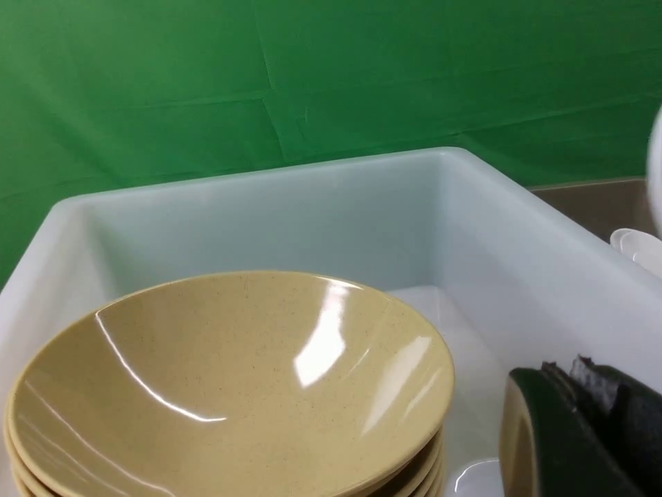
(1) Let me know the depth of the point at (327, 440).
(A) 1455 millimetres (B) 730 millimetres (C) 366 millimetres
Solution: C
(2) Let me know the depth of the point at (98, 30).
(A) 584 millimetres (B) 290 millimetres
Solution: A
(3) Let me know the depth of the point at (389, 321).
(A) 1801 millimetres (B) 835 millimetres (C) 388 millimetres (D) 3882 millimetres
Solution: C
(4) Let me know the depth of the point at (354, 272).
(A) 391 millimetres (B) 665 millimetres
Solution: B
(5) Let me know the depth of the point at (295, 103).
(A) 235 millimetres (B) 630 millimetres (C) 385 millimetres
Solution: B
(6) Let me know the depth of the point at (365, 94).
(A) 330 millimetres (B) 1213 millimetres (C) 2324 millimetres (D) 633 millimetres
Solution: D
(7) What's the distance to the point at (30, 154) from the camera position?
(A) 623 millimetres (B) 304 millimetres
Solution: A
(8) How far are the point at (327, 440) and the point at (365, 94) from each other?
(A) 173 millimetres (B) 381 millimetres
Solution: B
